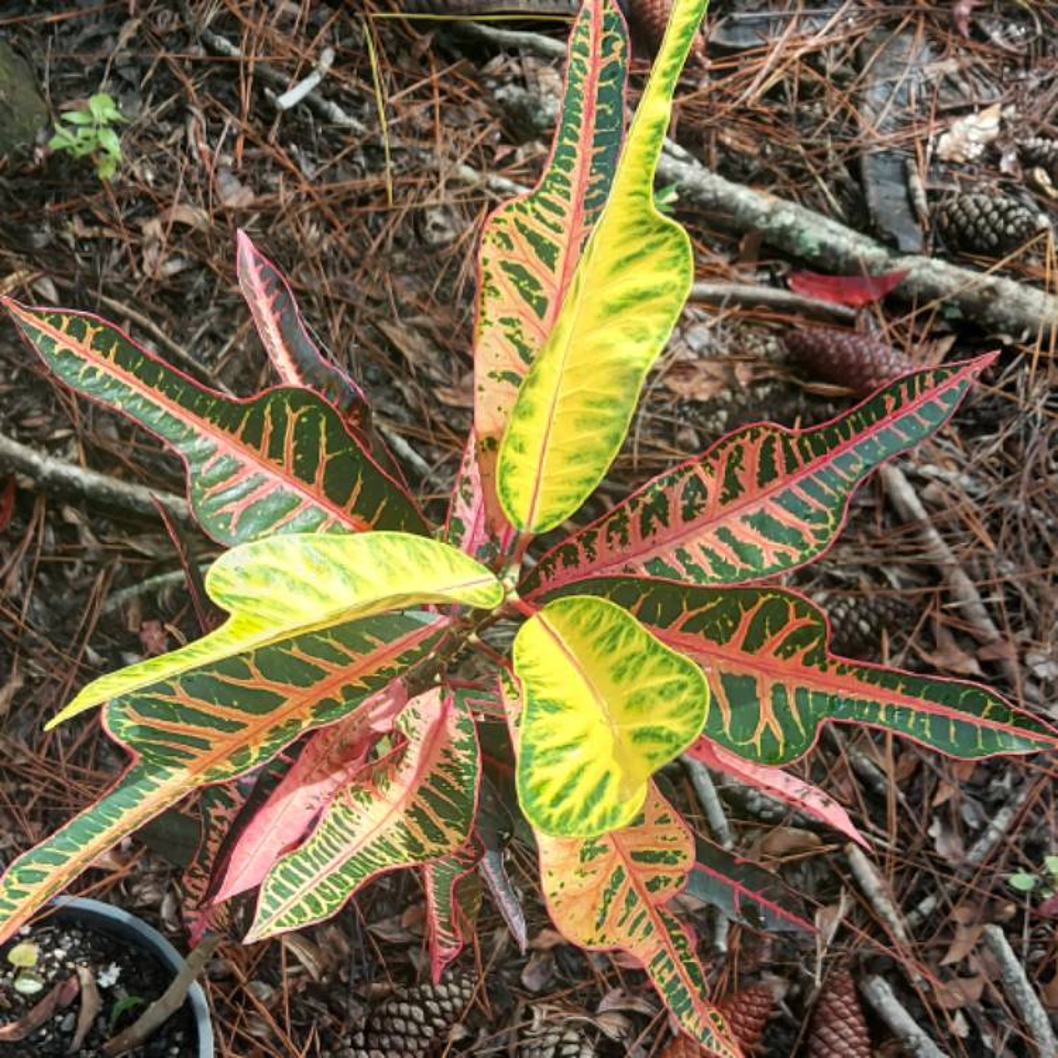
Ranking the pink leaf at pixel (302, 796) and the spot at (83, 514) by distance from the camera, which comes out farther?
The spot at (83, 514).
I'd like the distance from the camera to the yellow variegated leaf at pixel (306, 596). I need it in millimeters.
650 mm.
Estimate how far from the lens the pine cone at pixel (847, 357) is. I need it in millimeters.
1226 mm.
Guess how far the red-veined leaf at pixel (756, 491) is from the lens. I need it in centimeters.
84.3 cm.
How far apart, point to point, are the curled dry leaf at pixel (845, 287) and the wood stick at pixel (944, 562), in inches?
8.9 in.
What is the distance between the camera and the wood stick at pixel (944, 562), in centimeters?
121.1 cm.
